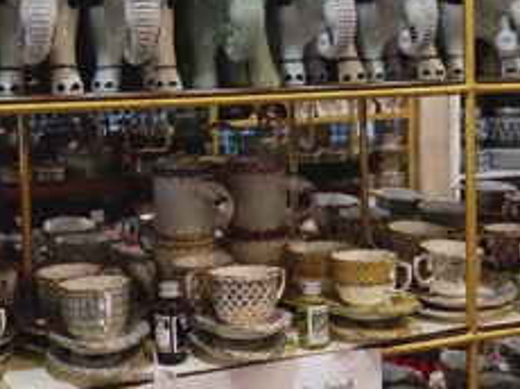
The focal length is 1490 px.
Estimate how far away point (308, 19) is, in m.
1.68
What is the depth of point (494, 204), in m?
2.09
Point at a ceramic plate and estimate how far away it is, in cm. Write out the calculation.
Position in the image: (102, 344)
Edge pixels: (48, 340), (150, 331)
Span in pixels = √((150 - 48)² + (340 - 331)²) = 102 px
True span ≈ 10.9 cm
Distance = focal length × true span / span in pixels = 1490 × 10.9 / 102 = 159.2 cm
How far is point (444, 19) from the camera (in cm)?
177.8
